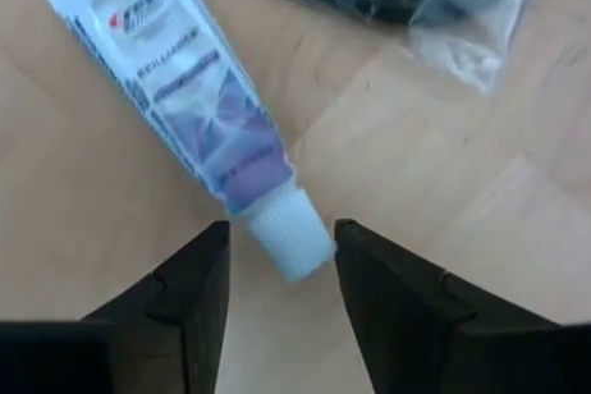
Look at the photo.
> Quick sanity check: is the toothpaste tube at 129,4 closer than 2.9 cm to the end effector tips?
no
